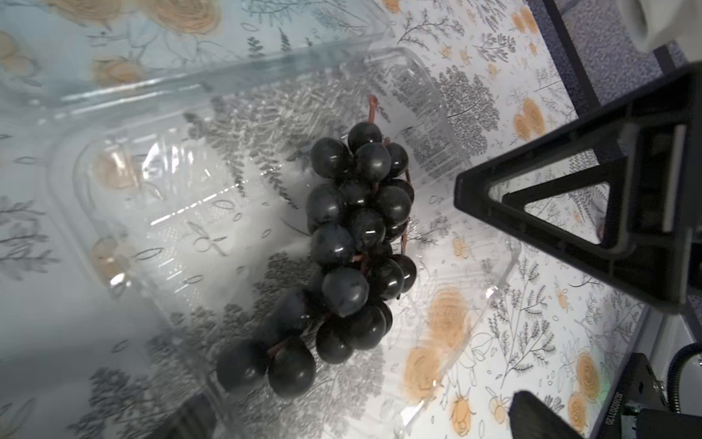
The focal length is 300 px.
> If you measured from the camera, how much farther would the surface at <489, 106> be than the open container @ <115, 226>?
7.4in
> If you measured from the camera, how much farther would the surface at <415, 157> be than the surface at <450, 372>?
1.6in
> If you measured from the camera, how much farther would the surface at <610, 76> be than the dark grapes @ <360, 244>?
12.3in
